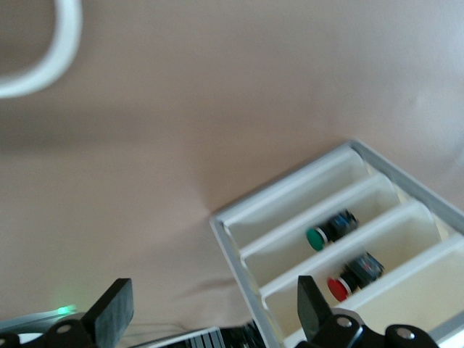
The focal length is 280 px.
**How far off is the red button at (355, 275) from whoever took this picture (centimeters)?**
40.4 centimeters

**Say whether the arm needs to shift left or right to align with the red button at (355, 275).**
right

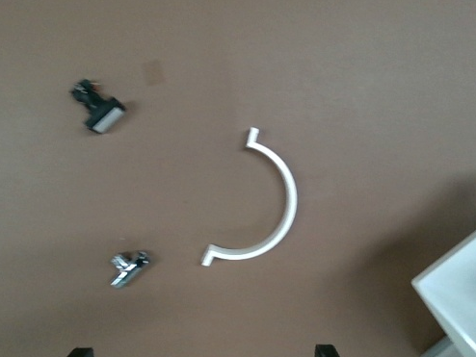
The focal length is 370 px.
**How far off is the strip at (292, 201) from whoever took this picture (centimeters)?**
50.0 centimeters

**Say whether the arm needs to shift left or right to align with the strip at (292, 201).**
right

